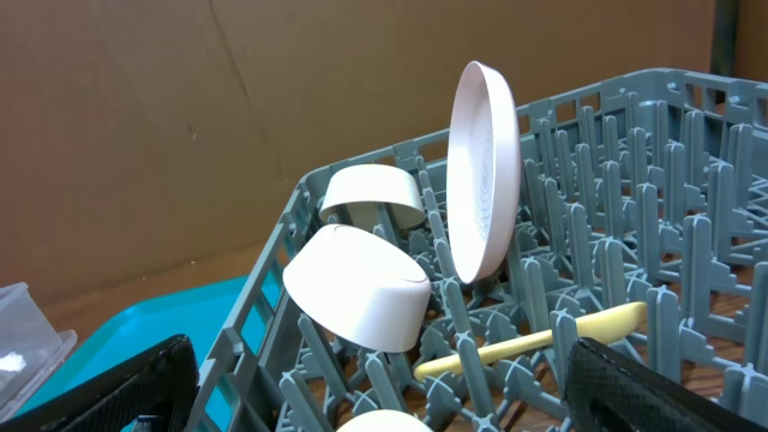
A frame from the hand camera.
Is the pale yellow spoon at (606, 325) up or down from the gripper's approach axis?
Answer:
In the tool frame, pointing straight at the pale yellow spoon at (606, 325) requires the gripper to move down.
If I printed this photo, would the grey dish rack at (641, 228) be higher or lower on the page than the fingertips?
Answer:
In the photo, the grey dish rack at (641, 228) appears higher than the fingertips.
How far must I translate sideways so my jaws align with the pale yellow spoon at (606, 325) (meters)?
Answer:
Centering the tool tip on the pale yellow spoon at (606, 325) calls for a sideways translation of 0.131 m to the right.
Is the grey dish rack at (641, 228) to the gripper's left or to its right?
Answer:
To reach the grey dish rack at (641, 228), the hand has to go right.
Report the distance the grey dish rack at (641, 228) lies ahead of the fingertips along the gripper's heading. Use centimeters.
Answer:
The remaining forward travel before the fingers are even with the grey dish rack at (641, 228) is 21.1 cm.
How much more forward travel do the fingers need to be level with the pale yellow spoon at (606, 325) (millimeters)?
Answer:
Along the tool axis, the pale yellow spoon at (606, 325) sits beyond the tool tip by 108 mm.
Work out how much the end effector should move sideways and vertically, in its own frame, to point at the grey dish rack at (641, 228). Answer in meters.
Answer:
In gripper coordinates, pointing the fingers straight at the grey dish rack at (641, 228) calls for a shift of 0.211 m to the right and 0.070 m down.
